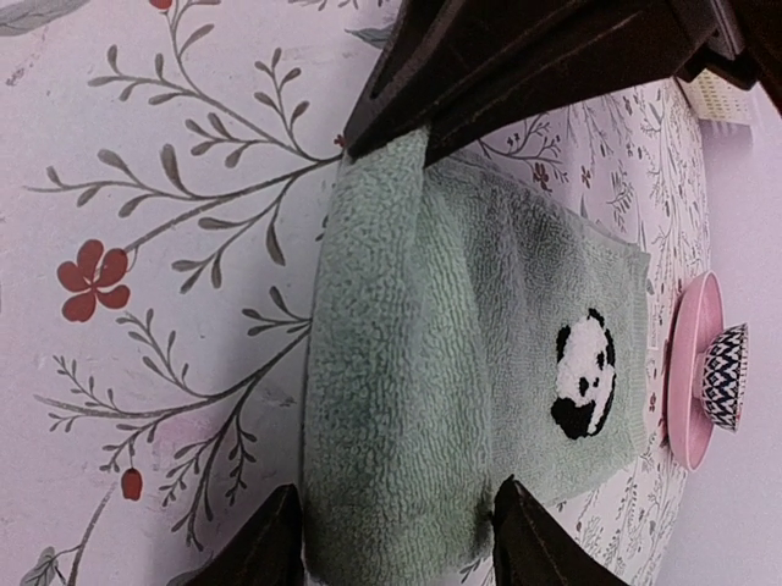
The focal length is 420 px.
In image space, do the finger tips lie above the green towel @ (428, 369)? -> no
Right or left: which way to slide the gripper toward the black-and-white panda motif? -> right
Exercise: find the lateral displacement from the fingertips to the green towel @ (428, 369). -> 6 millimeters to the right
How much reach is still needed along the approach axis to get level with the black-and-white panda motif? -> about 87 millimeters
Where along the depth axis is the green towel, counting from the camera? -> about 90 millimeters
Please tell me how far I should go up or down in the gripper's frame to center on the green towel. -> 33 millimeters up
